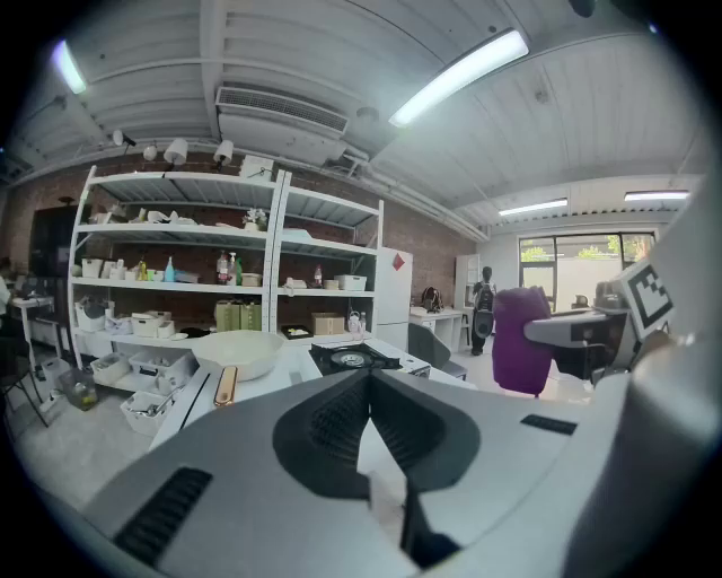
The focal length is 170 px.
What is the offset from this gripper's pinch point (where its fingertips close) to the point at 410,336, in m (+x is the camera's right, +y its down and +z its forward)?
(0.385, 0.364, 1.302)

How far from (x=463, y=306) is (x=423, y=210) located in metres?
2.250

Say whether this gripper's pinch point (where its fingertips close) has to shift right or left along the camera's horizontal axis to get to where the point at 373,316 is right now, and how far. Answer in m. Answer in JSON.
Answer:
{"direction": "right", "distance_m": 0.090}

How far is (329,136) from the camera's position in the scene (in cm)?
144.7

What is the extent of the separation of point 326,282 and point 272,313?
1.745 ft

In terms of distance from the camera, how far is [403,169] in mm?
2321

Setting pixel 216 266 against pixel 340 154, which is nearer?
pixel 216 266

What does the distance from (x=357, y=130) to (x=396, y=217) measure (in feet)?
4.785

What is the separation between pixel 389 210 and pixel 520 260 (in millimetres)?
3707

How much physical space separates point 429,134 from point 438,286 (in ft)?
8.624

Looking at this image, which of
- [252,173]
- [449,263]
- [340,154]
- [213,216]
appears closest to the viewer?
[252,173]

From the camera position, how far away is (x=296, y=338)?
4.414 ft

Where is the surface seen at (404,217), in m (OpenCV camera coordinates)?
(0.700, -1.245, 2.818)

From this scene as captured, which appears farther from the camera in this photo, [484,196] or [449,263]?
[449,263]

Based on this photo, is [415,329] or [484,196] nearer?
[415,329]

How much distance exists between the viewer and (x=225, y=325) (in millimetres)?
1054

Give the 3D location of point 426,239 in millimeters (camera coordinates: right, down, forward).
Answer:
(1209, -939, 3125)

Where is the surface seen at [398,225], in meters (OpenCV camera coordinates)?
(0.579, -1.066, 2.749)

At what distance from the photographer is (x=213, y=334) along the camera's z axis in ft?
1.645

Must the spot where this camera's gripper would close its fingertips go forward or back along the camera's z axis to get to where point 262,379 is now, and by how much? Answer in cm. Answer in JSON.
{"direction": "forward", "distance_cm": 32.4}

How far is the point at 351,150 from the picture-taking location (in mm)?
1732

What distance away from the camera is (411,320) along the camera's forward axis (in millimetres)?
2375

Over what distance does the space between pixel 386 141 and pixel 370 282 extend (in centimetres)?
173.8

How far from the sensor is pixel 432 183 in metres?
2.595

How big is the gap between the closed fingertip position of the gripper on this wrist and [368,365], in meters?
0.371

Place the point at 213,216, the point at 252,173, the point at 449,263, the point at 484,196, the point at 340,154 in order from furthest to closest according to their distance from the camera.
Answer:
1. the point at 449,263
2. the point at 484,196
3. the point at 340,154
4. the point at 213,216
5. the point at 252,173

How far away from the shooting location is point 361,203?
2340 millimetres
